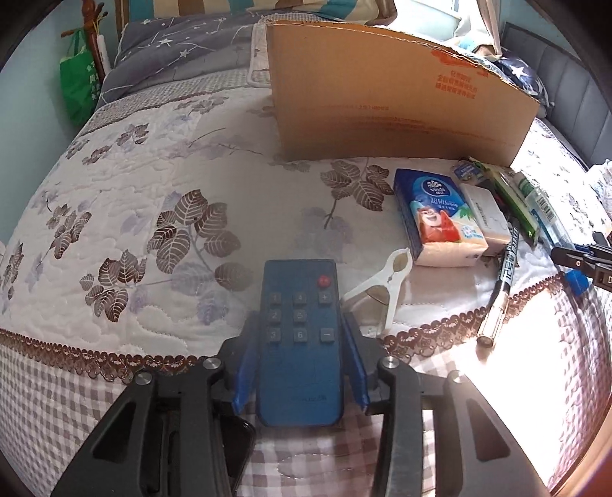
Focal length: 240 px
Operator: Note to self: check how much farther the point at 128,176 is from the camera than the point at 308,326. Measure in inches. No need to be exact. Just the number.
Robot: 4
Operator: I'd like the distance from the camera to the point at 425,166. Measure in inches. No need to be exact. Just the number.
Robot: 8
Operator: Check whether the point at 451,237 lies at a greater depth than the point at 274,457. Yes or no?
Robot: yes
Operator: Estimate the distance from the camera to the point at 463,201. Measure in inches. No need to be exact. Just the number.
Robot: 6
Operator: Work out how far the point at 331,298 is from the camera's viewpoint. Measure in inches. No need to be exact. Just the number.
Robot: 4
